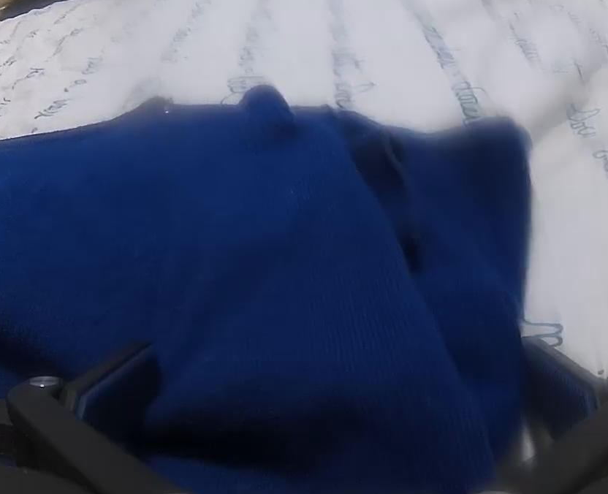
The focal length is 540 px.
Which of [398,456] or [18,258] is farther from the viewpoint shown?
[18,258]

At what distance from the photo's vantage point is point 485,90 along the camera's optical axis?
0.28 m

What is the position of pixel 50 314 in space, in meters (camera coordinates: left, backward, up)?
(0.073, -0.144, -0.020)

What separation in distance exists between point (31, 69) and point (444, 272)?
421 mm

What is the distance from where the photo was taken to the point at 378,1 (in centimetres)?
44.3

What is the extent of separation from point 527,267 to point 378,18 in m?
0.29

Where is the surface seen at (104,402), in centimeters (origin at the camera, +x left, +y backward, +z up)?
(3.8, -9.6, -3.0)

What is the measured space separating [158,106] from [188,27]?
0.620 feet

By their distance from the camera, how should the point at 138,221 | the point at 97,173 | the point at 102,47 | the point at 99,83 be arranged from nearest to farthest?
the point at 138,221, the point at 97,173, the point at 99,83, the point at 102,47

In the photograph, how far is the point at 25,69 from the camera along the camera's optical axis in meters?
0.42

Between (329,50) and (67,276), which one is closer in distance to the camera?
(67,276)

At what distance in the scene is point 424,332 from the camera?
0.12 m

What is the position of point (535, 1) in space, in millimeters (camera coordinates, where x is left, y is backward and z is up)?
(-202, -416, 215)

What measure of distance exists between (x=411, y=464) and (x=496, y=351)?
0.04 m

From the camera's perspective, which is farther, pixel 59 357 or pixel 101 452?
pixel 59 357

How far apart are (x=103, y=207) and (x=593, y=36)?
35.4 cm

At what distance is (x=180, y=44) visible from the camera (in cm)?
40.5

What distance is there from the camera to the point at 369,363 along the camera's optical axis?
0.377 feet

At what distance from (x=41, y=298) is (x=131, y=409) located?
6.2 centimetres

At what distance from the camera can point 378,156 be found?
18.6 centimetres

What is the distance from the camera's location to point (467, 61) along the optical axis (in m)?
0.32

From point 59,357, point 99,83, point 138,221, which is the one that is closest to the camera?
point 59,357

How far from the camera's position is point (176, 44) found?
0.41 metres
